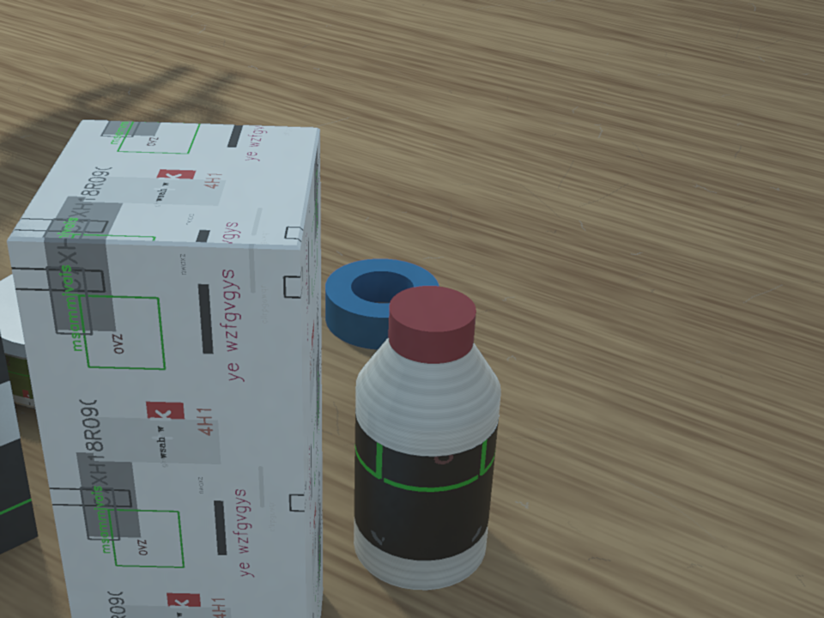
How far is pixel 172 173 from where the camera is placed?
0.30 meters

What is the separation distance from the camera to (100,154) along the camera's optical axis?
0.998 feet

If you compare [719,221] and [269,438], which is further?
[719,221]

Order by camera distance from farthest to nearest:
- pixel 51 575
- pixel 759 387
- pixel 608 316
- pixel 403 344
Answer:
pixel 608 316
pixel 759 387
pixel 51 575
pixel 403 344

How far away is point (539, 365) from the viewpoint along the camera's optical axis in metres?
0.56

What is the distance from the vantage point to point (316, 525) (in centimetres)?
36.7

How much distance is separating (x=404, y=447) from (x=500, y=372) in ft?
0.54

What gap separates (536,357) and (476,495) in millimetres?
160

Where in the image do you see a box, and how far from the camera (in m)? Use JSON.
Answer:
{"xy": [179, 366], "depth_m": 0.283}

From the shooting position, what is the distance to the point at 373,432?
0.40 metres

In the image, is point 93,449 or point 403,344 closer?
point 93,449

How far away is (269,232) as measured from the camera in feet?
0.89

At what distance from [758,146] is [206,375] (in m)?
0.60

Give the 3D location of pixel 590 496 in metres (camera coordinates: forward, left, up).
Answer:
(0.475, -0.074, -0.078)

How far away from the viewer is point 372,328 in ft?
1.82

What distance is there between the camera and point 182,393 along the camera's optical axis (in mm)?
288

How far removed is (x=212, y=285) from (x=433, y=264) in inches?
14.58

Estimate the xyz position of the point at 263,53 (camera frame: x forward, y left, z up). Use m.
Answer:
(0.916, 0.119, 0.205)
